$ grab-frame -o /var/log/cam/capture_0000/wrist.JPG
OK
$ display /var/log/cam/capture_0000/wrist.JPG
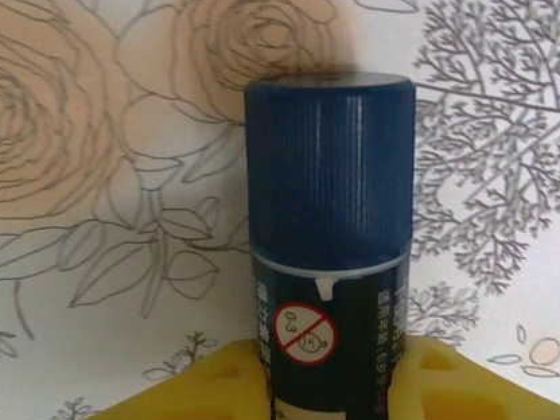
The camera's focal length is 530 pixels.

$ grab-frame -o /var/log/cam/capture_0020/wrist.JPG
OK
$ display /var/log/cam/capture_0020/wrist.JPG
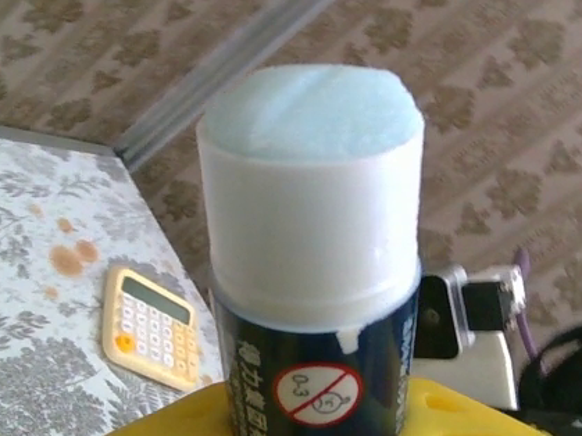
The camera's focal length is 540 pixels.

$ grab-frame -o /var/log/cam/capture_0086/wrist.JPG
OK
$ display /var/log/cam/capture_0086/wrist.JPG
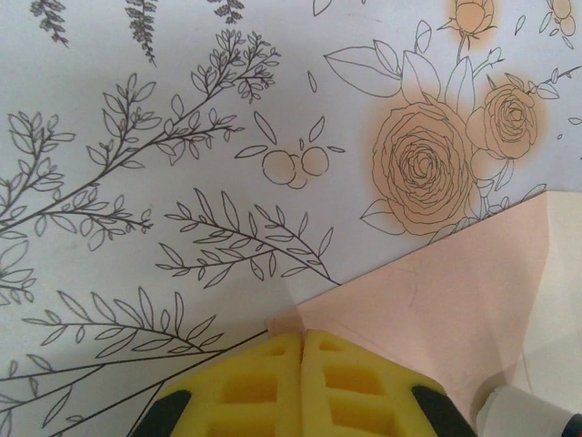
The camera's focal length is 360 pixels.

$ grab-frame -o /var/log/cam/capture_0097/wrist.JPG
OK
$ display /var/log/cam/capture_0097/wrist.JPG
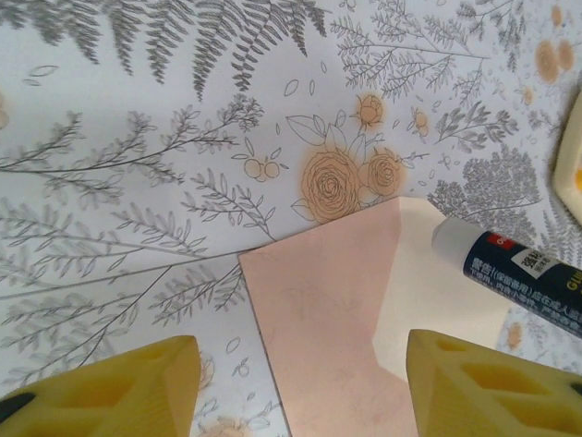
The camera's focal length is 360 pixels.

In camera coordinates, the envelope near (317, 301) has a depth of nineteen centimetres.
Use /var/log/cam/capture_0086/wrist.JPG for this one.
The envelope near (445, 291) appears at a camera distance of eleven centimetres.
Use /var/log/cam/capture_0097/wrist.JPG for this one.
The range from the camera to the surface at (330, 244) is twenty centimetres.
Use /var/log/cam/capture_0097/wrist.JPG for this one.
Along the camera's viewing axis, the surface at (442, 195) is twenty-five centimetres out.
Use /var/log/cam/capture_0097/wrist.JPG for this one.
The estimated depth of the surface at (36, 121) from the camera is thirteen centimetres.
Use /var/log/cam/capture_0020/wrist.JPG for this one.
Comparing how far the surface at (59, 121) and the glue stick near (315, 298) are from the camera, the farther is the surface at (59, 121).
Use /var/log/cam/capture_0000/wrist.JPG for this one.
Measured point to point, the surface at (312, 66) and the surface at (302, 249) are three centimetres apart.
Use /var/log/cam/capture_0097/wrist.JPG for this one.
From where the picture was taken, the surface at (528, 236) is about thirty centimetres away.
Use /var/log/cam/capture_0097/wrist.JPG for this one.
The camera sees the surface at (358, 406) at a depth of twenty centimetres.
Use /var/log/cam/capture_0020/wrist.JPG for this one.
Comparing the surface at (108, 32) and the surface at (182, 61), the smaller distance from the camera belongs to the surface at (108, 32).
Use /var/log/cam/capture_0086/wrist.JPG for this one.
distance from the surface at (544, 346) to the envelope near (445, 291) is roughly five centimetres
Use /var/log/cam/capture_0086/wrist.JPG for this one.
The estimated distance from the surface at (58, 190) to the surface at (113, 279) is two centimetres.
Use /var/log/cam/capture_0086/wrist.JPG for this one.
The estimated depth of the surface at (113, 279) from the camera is eight centimetres.
